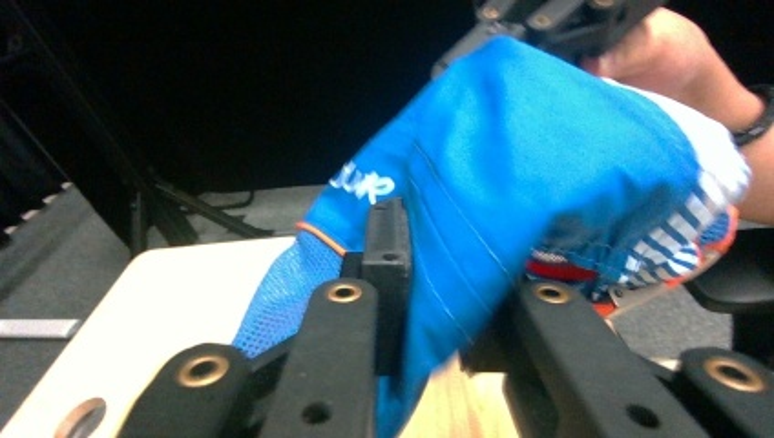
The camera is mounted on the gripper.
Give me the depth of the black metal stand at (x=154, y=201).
about 138.9 cm
